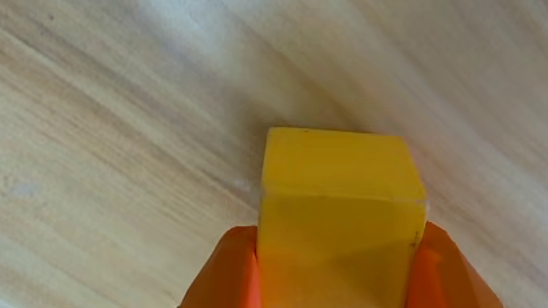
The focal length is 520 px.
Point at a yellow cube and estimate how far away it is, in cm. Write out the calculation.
Position in the image: (342, 213)
Edge pixels: (259, 225), (422, 236)
Span in the image = √((422 − 259)² + (236 − 225)²) = 163 px
Real span ≈ 3.9 cm
Distance from the camera = focal length × real span / span in the image = 520 × 3.9 / 163 = 12.4 cm
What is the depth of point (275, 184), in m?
0.12
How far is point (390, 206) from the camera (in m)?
0.12
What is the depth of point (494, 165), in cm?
16.1
